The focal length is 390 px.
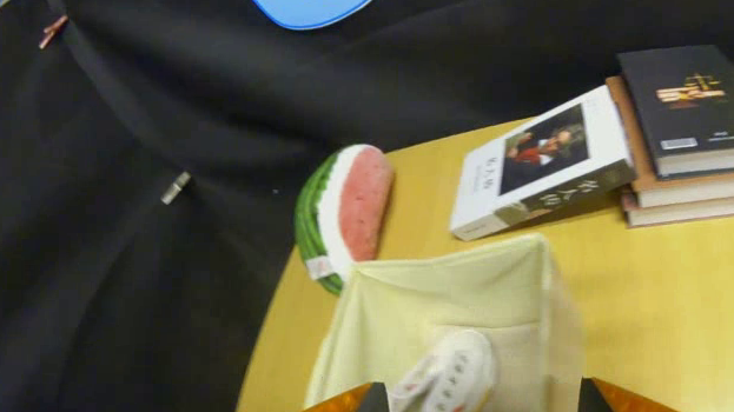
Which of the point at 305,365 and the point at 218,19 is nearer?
the point at 305,365

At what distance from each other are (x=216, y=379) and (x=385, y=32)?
1041 mm

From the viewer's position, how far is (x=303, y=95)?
2.760 feet

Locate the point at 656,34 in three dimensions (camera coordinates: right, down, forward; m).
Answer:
(0.499, -0.397, 0.505)

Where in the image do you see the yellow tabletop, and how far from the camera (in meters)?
(686, 305), 0.284 meters

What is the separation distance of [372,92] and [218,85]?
382 mm

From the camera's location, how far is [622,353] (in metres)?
0.297

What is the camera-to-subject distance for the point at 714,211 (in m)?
0.316

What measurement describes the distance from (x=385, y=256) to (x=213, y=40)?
0.682 metres

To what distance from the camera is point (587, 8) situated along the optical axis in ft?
1.732

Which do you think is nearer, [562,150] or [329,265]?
[562,150]

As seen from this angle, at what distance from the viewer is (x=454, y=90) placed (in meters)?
0.757

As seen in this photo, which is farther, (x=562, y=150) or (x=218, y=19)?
(x=218, y=19)

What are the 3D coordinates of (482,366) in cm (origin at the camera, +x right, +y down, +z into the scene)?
(11.3, 19.4, 35.9)

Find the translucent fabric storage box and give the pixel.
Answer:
(544, 318)

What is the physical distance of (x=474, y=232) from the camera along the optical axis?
516 mm

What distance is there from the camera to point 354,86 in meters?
0.806

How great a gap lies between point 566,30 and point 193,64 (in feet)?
2.675

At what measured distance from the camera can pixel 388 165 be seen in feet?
2.361
